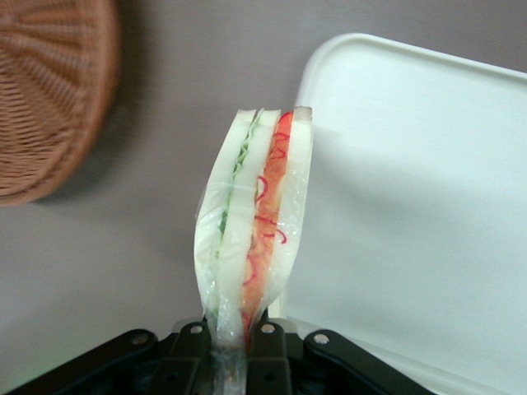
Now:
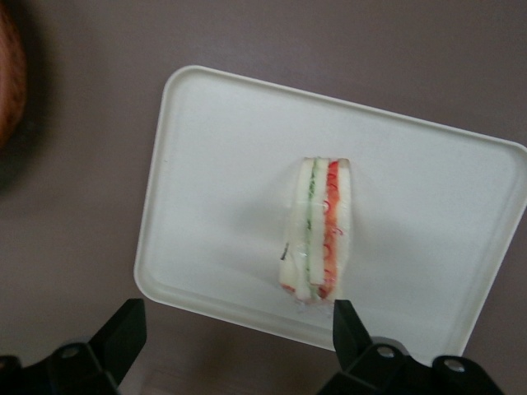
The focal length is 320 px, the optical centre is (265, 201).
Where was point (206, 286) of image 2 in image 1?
[329, 319]
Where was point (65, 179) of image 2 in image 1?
[162, 180]
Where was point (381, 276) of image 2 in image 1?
out of view
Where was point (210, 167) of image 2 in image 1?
[356, 176]
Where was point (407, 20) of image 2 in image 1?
out of view
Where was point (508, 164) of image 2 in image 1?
out of view
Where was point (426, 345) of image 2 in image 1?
out of view
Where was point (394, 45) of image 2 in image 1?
out of view
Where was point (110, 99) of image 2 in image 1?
[226, 79]
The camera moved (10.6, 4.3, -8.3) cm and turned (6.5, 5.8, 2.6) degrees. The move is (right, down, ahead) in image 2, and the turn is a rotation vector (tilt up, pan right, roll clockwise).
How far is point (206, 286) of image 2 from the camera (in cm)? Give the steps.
Match in image 1: (329, 319)
Lens distortion: small
Corrected for the turn = (329, 319) rotated by (-6.5, -5.8, -2.6) degrees = (304, 357)
Shift in x = 304 − 206 = 98 px
Pixels from centre = 304 − 265 = 39 px
Depth = (focal length × move right − pixels from centre × move ahead) ÷ shift = (320 × 10.6 − 39 × (-8.3)) ÷ 98 = (3392 − (-323.7)) ÷ 98 = 3715.7 ÷ 98 = 37.9 cm
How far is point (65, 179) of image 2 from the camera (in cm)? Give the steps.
Match in image 1: (162, 180)
Lens distortion: small
Corrected for the turn = (162, 180) rotated by (-6.5, -5.8, -2.6) degrees = (125, 222)
Shift in x = 125 − 65 = 60 px
Pixels from centre = 125 − 265 = -140 px
Depth = (focal length × move right − pixels from centre × move ahead) ÷ shift = (320 × 10.6 − (-140) × (-8.3)) ÷ 60 = (3392 − 1162) ÷ 60 = 2230 ÷ 60 = 37.2 cm
